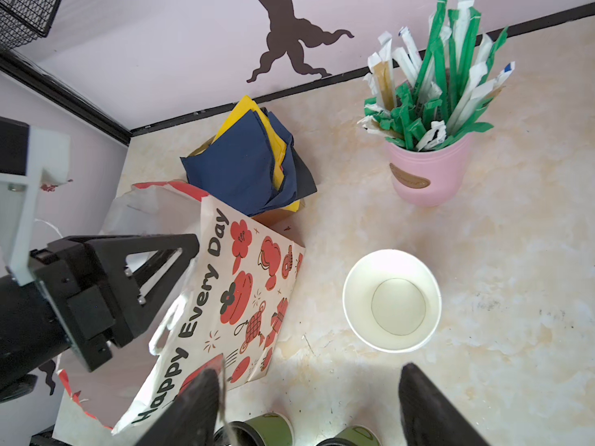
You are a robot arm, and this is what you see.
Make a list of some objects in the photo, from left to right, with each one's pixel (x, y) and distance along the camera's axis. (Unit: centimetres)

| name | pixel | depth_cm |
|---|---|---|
| dark blue cloth | [237, 169] | 54.4 |
| yellow cloth | [278, 146] | 50.9 |
| dark blue cloth | [287, 195] | 43.9 |
| white paper cup | [391, 301] | 33.1 |
| pink bucket | [428, 178] | 34.7 |

